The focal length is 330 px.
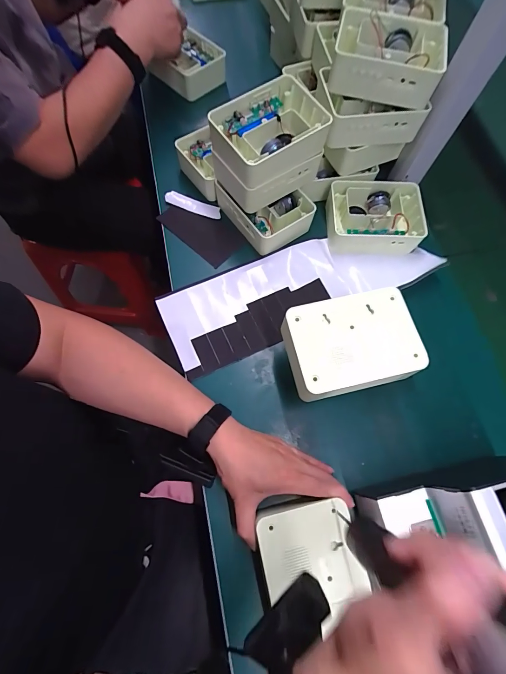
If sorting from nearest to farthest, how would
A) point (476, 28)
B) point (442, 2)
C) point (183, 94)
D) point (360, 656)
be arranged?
point (360, 656), point (476, 28), point (442, 2), point (183, 94)

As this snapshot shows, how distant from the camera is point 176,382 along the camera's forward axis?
15.17 inches

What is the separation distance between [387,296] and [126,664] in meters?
0.621

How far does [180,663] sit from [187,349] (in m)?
0.472

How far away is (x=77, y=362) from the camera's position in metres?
0.356

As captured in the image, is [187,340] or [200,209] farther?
[200,209]

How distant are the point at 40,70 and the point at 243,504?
755 millimetres

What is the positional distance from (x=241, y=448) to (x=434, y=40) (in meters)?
0.580

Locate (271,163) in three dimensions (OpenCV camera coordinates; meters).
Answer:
(0.024, -0.225, 0.423)

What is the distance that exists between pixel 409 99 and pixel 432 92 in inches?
1.16

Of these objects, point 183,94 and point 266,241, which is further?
point 183,94

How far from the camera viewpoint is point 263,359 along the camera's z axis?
462 millimetres

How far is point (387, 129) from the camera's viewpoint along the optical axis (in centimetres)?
46.2

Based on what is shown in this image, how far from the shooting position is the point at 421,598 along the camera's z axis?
0.149 m

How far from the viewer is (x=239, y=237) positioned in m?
0.526

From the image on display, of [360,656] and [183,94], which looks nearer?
[360,656]

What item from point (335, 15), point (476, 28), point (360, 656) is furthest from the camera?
point (335, 15)

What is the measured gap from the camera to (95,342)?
369mm

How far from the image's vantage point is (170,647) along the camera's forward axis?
0.484 metres

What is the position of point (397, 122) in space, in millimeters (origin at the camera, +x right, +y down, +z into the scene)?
(202, -299, 454)

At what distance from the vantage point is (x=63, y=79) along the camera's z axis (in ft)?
1.904

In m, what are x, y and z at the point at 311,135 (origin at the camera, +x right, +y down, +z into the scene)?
(0.077, -0.266, 0.430)

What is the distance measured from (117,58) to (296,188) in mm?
326
